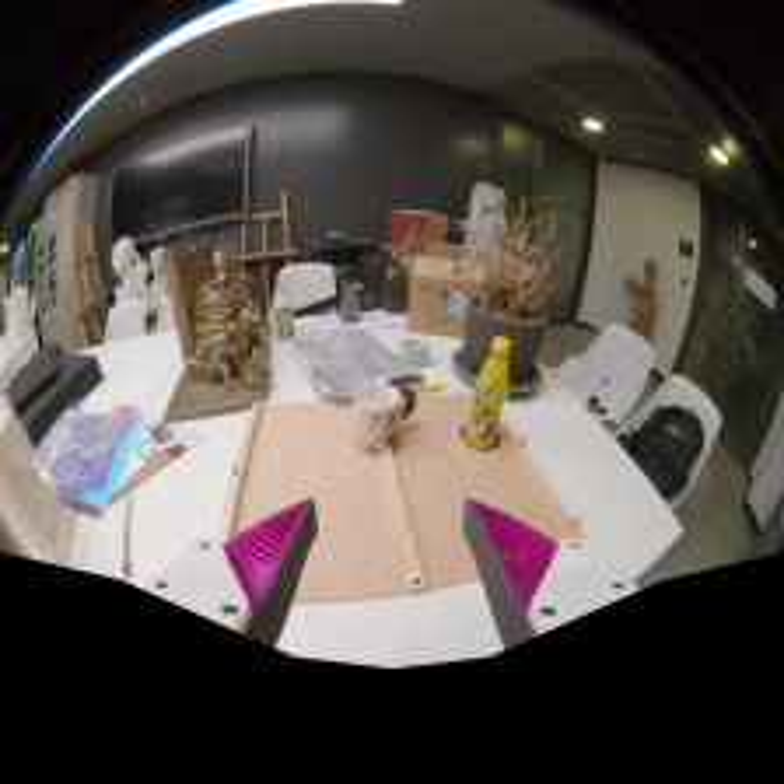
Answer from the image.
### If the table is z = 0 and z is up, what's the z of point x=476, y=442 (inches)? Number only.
1.0

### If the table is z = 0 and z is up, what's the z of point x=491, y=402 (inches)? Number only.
4.8

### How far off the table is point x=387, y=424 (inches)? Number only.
3.0

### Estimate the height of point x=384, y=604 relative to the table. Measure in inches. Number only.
0.0

